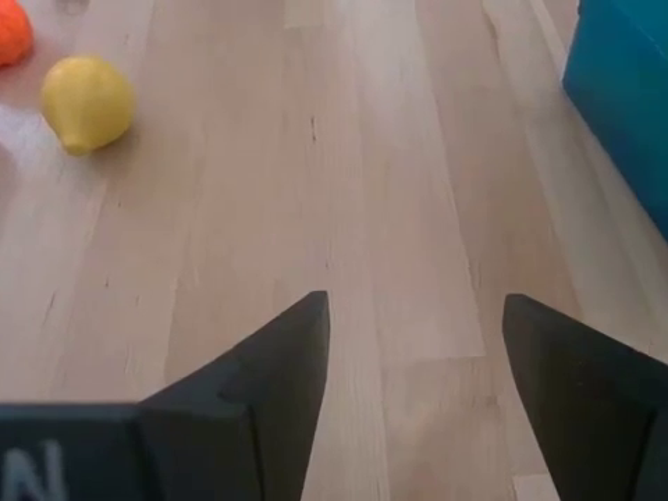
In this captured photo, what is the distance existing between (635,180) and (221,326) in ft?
0.741

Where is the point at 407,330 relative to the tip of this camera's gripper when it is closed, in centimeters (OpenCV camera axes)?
(1.4, 1.9, 9.7)

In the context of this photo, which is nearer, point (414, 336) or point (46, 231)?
point (414, 336)

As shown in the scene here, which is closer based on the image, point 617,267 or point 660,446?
point 660,446

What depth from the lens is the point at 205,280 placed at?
0.225 metres

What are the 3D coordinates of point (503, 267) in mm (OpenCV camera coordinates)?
(83, 9, 217)

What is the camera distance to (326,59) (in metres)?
0.300

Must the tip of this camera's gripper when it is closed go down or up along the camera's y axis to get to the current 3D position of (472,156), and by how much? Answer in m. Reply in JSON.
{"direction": "up", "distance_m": 0.071}

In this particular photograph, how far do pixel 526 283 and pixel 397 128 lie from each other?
0.117m

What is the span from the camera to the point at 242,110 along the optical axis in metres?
0.280

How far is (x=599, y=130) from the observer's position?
24.7 centimetres

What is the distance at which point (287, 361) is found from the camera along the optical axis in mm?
73

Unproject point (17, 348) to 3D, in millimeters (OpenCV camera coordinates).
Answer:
(-142, 44, 214)

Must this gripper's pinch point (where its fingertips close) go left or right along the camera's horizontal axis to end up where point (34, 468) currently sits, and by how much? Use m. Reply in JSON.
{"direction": "left", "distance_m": 0.042}

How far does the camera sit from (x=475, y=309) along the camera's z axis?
0.208 m

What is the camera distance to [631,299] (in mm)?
204

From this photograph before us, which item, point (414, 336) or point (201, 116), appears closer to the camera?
point (414, 336)

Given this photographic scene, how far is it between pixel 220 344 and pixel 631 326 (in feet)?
0.617

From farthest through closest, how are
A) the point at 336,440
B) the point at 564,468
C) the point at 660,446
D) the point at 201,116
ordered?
the point at 201,116 > the point at 336,440 > the point at 564,468 > the point at 660,446

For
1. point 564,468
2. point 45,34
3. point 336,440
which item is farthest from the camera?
point 45,34

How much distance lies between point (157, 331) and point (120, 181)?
0.313 ft

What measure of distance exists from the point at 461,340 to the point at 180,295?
0.133 m

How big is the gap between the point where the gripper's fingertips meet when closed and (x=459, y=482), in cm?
10.3

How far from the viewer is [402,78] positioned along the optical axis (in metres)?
0.287

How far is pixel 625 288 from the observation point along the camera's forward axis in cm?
20.7

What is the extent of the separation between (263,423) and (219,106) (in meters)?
0.254

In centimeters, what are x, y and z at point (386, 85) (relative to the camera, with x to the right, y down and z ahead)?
(3.3, -10.4, 28.4)
